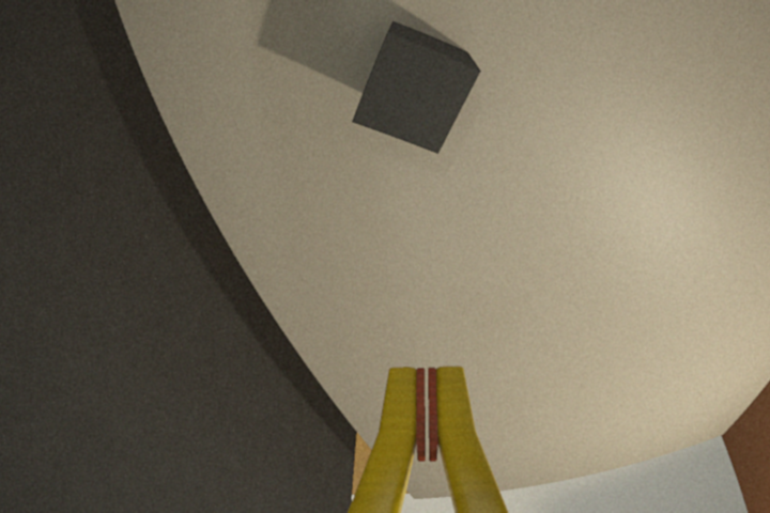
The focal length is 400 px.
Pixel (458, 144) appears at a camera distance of 39.0 cm.
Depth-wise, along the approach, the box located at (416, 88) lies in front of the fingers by 22.8 cm.
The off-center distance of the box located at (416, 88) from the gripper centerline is 0.4 cm left.
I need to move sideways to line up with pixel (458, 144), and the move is 3.8 cm right.
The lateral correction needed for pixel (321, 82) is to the left.
